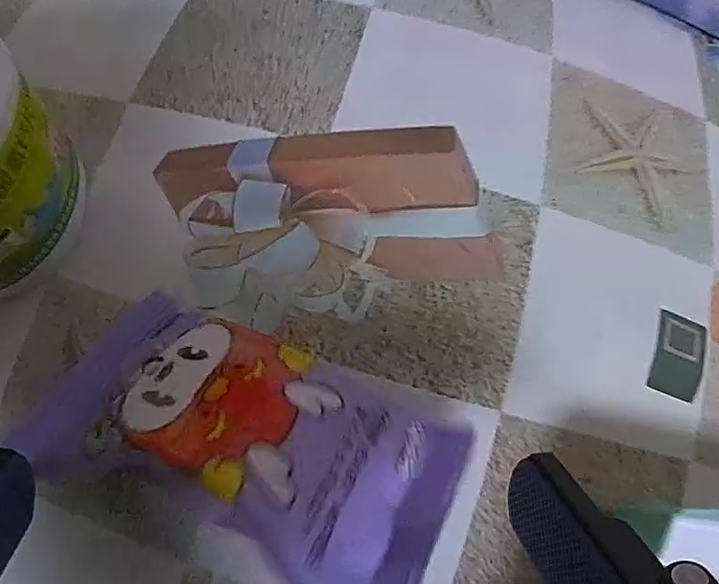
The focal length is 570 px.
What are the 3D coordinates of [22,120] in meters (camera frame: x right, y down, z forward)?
(-0.074, -0.039, 0.107)

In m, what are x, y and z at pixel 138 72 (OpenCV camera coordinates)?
(-0.072, -0.075, 0.171)

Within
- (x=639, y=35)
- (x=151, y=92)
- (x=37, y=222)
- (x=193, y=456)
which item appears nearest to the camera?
(x=193, y=456)

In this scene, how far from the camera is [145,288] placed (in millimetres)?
149

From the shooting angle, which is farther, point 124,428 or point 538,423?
point 538,423

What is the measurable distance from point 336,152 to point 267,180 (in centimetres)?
2.2

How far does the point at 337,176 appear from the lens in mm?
163

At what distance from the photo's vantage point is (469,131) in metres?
0.17

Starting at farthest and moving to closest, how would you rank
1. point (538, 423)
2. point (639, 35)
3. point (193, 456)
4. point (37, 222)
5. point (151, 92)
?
point (639, 35)
point (151, 92)
point (538, 423)
point (37, 222)
point (193, 456)

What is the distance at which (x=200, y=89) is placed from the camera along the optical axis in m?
0.17

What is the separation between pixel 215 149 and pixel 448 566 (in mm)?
135

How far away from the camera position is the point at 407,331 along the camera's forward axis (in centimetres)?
15.1

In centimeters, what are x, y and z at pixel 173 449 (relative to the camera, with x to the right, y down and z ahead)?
(-3.4, 2.9, 9.9)

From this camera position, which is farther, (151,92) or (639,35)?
(639,35)

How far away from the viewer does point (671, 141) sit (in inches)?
7.00

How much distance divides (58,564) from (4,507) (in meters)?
0.06

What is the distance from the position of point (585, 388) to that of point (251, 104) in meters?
0.13

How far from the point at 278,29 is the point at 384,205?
0.246ft

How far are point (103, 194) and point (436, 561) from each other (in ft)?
0.46

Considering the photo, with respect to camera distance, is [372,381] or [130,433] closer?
[130,433]

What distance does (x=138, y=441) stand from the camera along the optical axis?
10.0 cm

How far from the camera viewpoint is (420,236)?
16.0 cm

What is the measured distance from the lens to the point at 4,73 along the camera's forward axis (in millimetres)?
98
